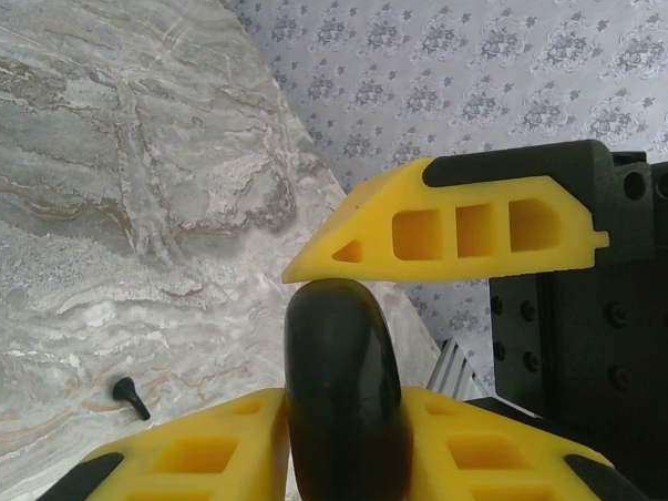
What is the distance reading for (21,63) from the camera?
33.5cm

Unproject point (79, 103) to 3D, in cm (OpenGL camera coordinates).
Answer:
(-21.7, 12.5, -36.2)

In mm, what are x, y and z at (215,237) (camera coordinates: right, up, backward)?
(-116, 12, -422)

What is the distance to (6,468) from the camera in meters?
0.225

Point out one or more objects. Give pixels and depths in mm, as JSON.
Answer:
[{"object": "round black charging case", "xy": [341, 381], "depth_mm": 67}]

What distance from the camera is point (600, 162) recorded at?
7.6 cm

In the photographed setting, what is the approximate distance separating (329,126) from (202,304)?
441mm

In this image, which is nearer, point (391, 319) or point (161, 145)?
point (161, 145)

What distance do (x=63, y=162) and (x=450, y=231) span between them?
0.340m

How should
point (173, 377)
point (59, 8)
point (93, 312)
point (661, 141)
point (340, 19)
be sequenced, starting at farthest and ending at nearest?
point (340, 19)
point (661, 141)
point (59, 8)
point (173, 377)
point (93, 312)

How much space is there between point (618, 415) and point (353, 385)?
2.57 inches

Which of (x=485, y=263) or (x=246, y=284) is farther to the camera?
(x=246, y=284)

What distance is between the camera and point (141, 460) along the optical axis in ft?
0.200

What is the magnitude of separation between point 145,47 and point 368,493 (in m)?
0.517

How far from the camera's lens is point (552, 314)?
4.23 inches

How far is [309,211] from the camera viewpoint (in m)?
0.583

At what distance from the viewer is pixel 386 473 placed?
0.068 metres

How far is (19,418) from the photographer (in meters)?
0.238
